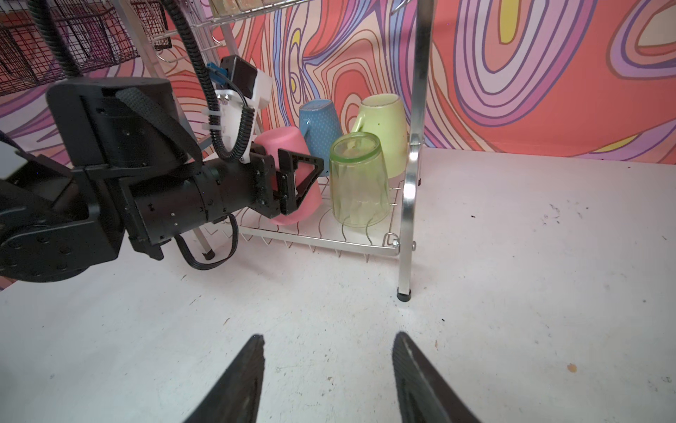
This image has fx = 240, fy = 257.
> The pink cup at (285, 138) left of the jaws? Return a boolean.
True
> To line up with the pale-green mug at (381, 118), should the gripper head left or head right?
right
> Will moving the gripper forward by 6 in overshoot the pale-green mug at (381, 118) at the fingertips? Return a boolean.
False
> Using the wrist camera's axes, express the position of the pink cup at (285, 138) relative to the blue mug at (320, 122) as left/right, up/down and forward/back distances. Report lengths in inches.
1.6 to the left, 1.8 down, 3.2 back
